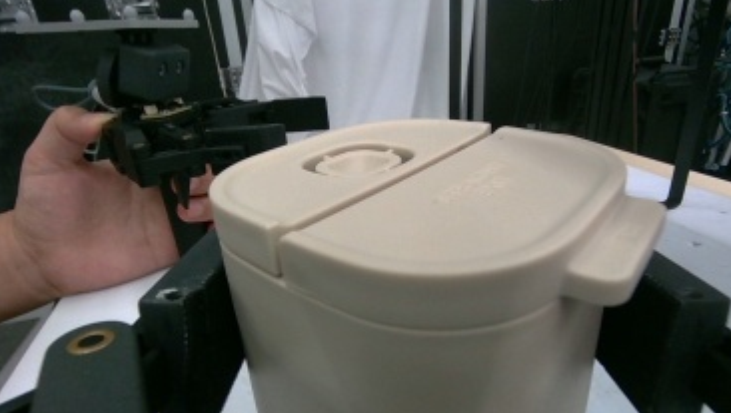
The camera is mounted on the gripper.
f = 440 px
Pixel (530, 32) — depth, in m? 1.787
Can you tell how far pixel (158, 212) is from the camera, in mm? 299
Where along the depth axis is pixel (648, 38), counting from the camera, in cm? 191.5
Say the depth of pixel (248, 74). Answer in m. 1.556
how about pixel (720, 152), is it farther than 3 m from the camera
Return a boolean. False
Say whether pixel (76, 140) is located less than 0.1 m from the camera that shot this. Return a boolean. False
